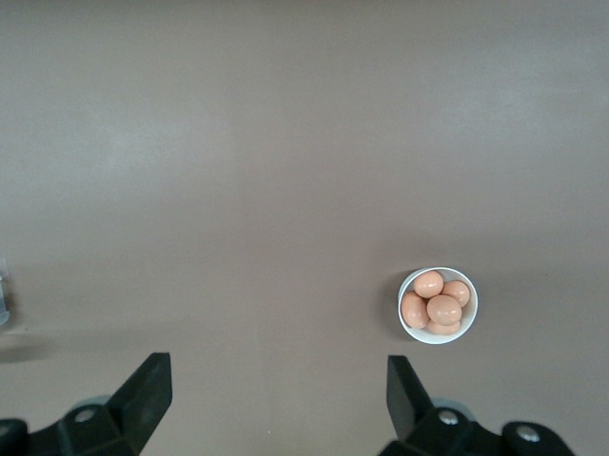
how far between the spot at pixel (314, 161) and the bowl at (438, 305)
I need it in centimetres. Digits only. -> 27.3
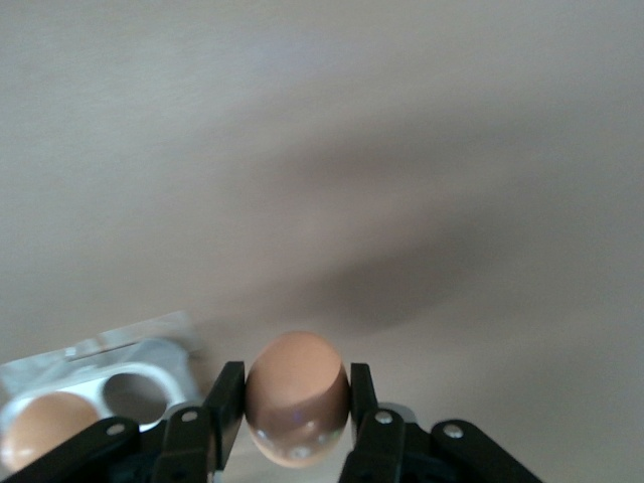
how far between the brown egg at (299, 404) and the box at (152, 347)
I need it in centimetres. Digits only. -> 14.9
